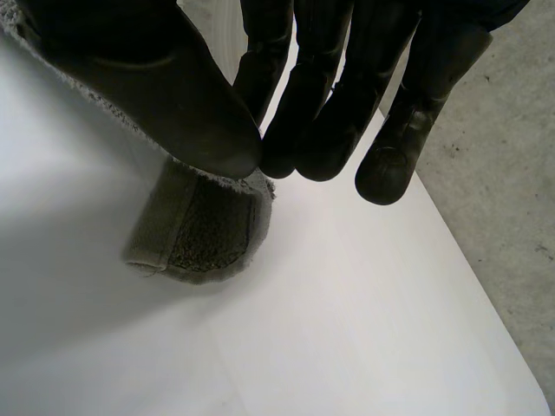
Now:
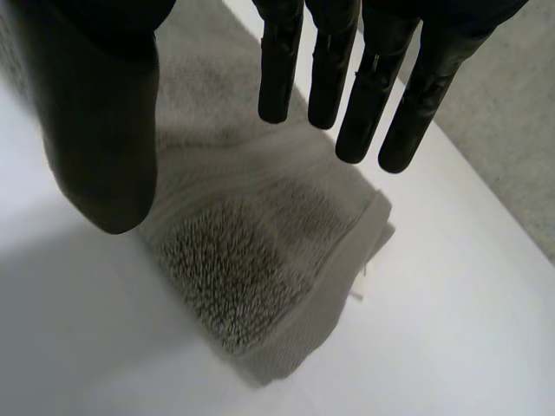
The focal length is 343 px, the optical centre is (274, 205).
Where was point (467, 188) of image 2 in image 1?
[452, 268]
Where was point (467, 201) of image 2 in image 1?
[451, 282]
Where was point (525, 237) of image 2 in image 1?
[498, 321]
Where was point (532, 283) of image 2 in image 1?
[500, 373]
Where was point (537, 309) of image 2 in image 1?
[502, 402]
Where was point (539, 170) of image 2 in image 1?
[519, 260]
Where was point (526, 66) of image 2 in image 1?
[520, 163]
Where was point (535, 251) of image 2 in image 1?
[505, 337]
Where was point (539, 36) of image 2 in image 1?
[534, 140]
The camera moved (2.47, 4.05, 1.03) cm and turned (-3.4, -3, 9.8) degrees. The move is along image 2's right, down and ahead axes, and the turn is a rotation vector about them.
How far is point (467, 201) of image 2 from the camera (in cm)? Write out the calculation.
In image 1: (451, 282)
Lens distortion: small
With the camera's turn undone = (451, 282) rotated by (3.4, 3, -9.8) degrees = (482, 230)
Shift in y = 230 - 201 = 29 px
Pixels from centre = 230 - 205 = 25 px
Depth = (focal length · move down - pixels from centre · move ahead) / shift = (343 · 4.05 - 25 · 1.03) / 29 = (1389.15 - 25.75) / 29 = 1363.4 / 29 = 47.0 cm
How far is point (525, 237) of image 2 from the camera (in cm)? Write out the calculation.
In image 1: (498, 321)
Lens distortion: small
With the camera's turn undone = (498, 321) rotated by (3.4, 3, -9.8) degrees = (536, 261)
Shift in y = 261 - 237 = 24 px
Pixels from centre = 261 - 205 = 56 px
Depth = (focal length · move down - pixels from centre · move ahead) / shift = (343 · 4.05 - 56 · 1.03) / 24 = (1389.15 - 57.68) / 24 = 1331.47 / 24 = 55.5 cm
